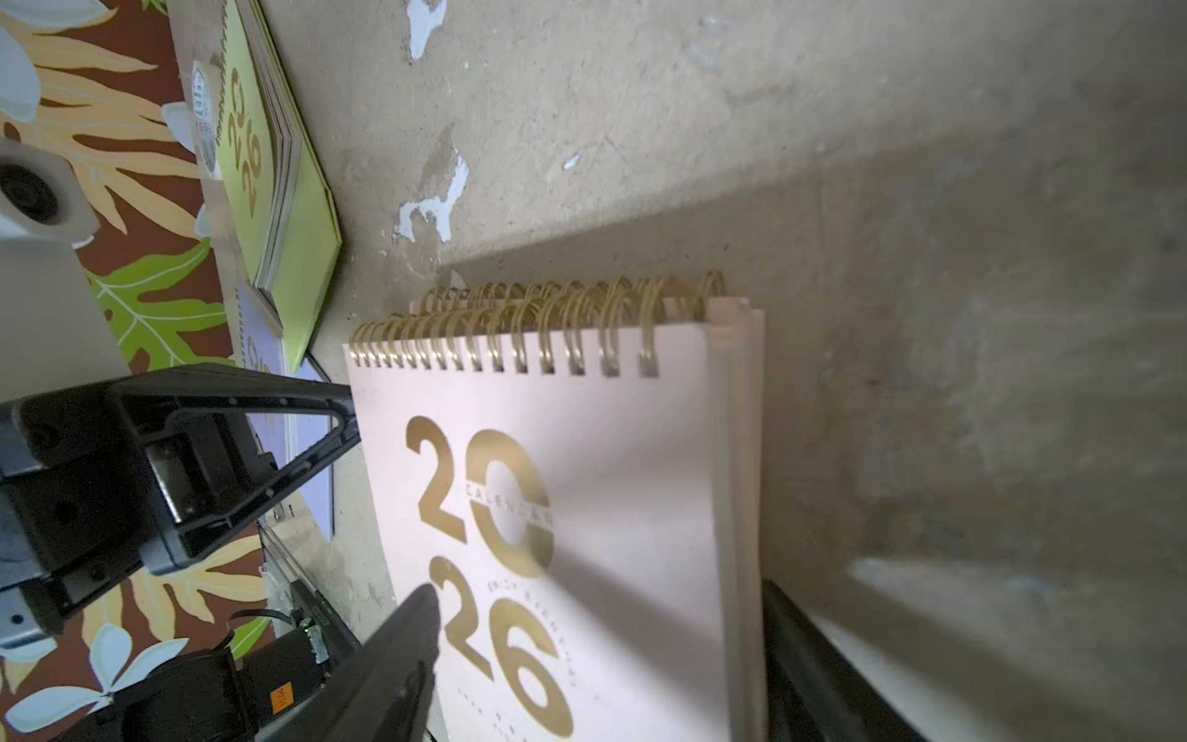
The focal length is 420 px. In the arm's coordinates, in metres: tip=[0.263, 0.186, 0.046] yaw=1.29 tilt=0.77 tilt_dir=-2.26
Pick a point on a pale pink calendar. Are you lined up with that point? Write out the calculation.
Pale pink calendar: pixel (578, 488)
Going straight down, the gripper lands at: (593, 607)
Error right in the image ≈ 0.000 m
Error up in the image ≈ 0.028 m
Image right, in the arm's axes = (cos(yaw), sin(yaw)) = (cos(1.29), sin(1.29)) = (0.277, 0.961)
Image up, in the arm's axes = (-sin(yaw), cos(yaw)) = (-0.961, 0.277)
Move = error right × image right + error up × image up = 0.000 × (0.277, 0.961) + 0.028 × (-0.961, 0.277) = (-0.027, 0.008) m
Goal = tip + move = (0.263, 0.186) + (-0.027, 0.008) = (0.236, 0.194) m
Distance to move = √((-0.027)² + 0.008²) = 0.028 m
Lined up (within 0.02 m)? 0.028 ≥ 0.02, so no
